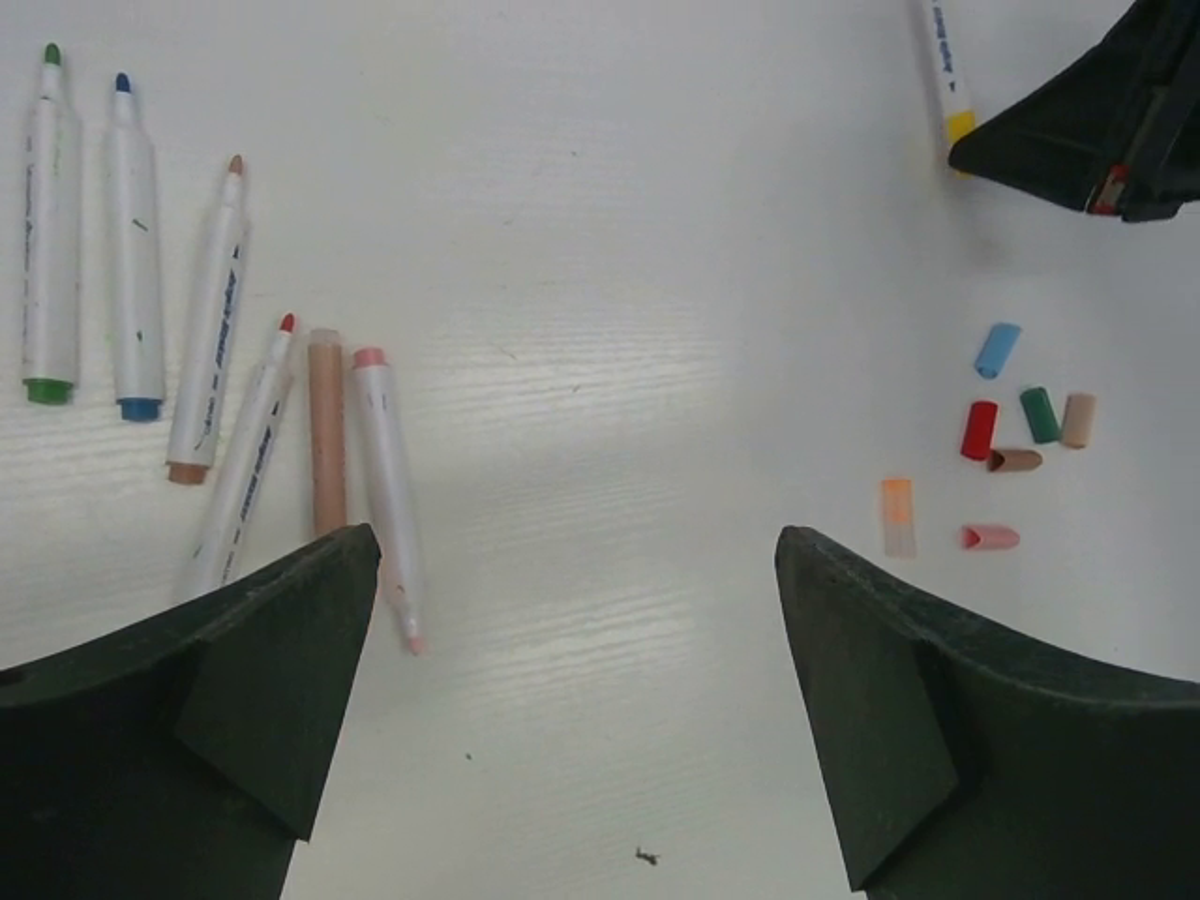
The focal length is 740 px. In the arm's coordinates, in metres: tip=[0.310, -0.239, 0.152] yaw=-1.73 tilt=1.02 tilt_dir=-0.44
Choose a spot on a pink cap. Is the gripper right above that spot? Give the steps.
Pink cap: pixel (372, 355)
Spot straight below the gripper: (442, 529)
Error right in the image ≈ -0.027 m
Error up in the image ≈ 0.063 m
Image right, in the arm's axes = (cos(yaw), sin(yaw)) = (cos(-1.73), sin(-1.73)) = (-0.159, -0.987)
Image up, in the arm's axes = (-sin(yaw), cos(yaw)) = (0.987, -0.159)
Move = error right × image right + error up × image up = -0.027 × (-0.159, -0.987) + 0.063 × (0.987, -0.159) = (0.066, 0.017) m
New position = tip + move = (0.310, -0.239) + (0.066, 0.017) = (0.376, -0.222) m
Distance to move = √(0.066² + 0.017²) = 0.068 m
Lined up (within 0.02 m)? 0.068 ≥ 0.02, so no
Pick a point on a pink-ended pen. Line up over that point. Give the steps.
Pink-ended pen: pixel (402, 582)
Spot straight below the gripper: (442, 529)
Error right in the image ≈ -0.015 m
Error up in the image ≈ -0.019 m
Image right, in the arm's axes = (cos(yaw), sin(yaw)) = (cos(-1.73), sin(-1.73)) = (-0.159, -0.987)
Image up, in the arm's axes = (-sin(yaw), cos(yaw)) = (0.987, -0.159)
Move = error right × image right + error up × image up = -0.015 × (-0.159, -0.987) + (-0.019) × (0.987, -0.159) = (-0.016, 0.018) m
New position = tip + move = (0.310, -0.239) + (-0.016, 0.018) = (0.294, -0.221) m
Distance to move = √((-0.016)² + 0.018²) = 0.024 m
Lined up already (within 0.02 m)? 0.024 ≥ 0.02, so no
